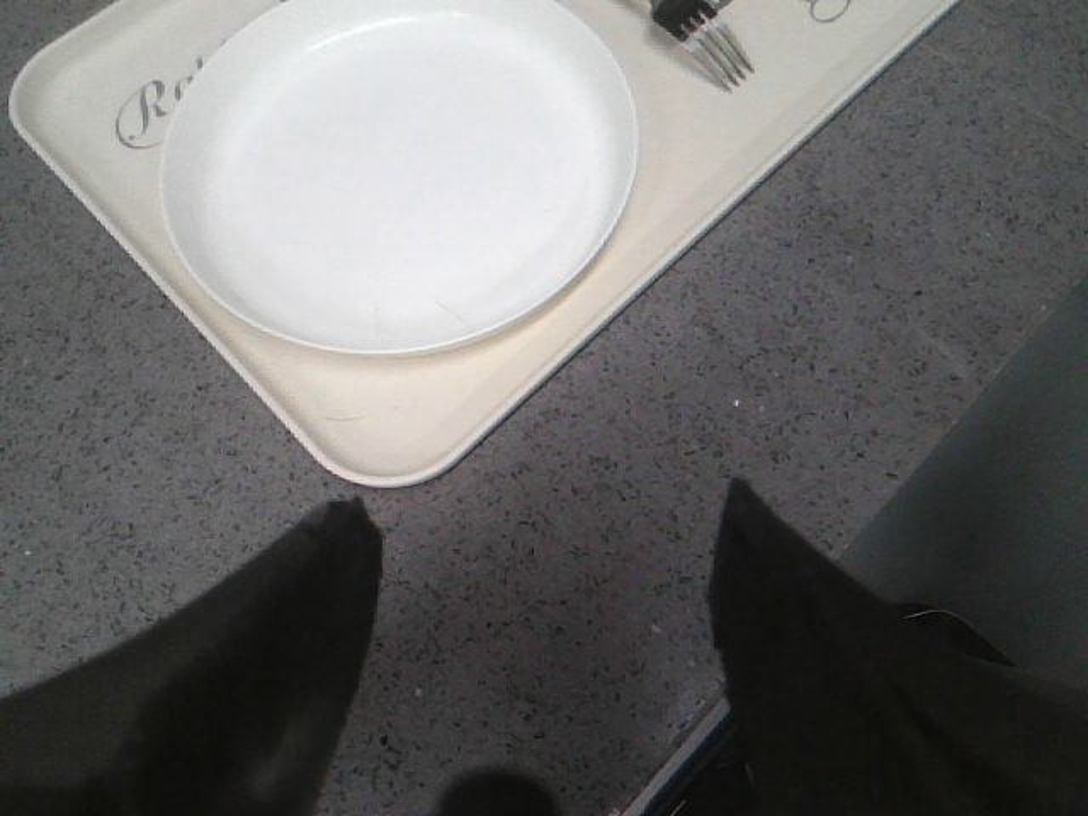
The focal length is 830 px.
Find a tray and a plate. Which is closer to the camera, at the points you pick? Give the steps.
Tray: pixel (386, 420), depth ≈ 29.5 cm
Plate: pixel (395, 174), depth ≈ 33.8 cm
Depths: 29.5 < 33.8
Closer to the camera: tray
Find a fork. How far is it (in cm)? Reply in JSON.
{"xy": [719, 41], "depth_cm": 36.3}
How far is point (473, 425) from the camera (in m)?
0.292
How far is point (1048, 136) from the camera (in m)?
0.333
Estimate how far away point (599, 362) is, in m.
0.301
